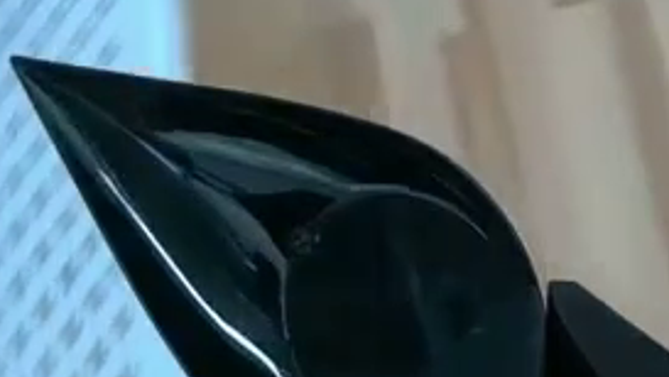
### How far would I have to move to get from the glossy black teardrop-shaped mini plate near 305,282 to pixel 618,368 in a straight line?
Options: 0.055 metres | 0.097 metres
0.055 metres

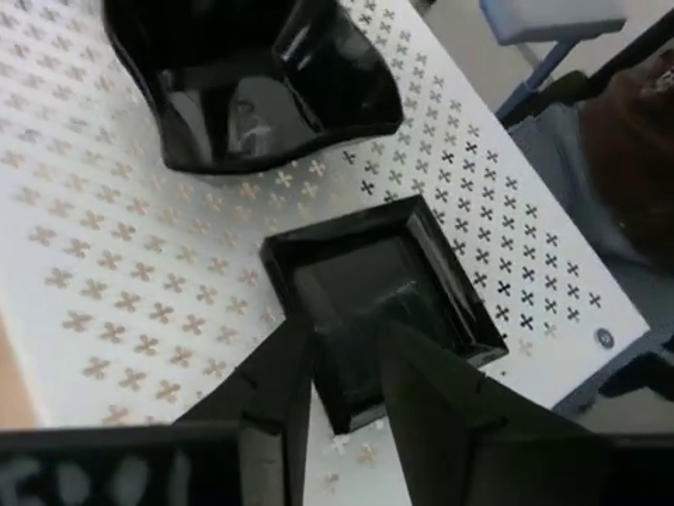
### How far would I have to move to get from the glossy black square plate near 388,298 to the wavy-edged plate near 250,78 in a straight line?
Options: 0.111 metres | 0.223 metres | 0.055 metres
0.111 metres

